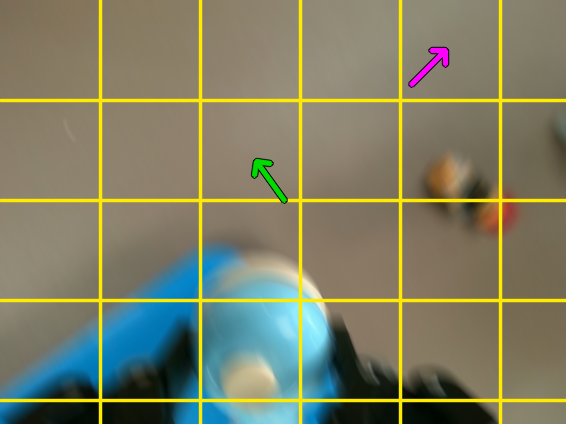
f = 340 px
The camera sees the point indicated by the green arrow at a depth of three hundred twelve millimetres.
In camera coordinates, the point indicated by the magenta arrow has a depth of three hundred twenty-nine millimetres.
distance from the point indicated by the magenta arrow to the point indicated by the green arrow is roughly two hundred twelve millimetres
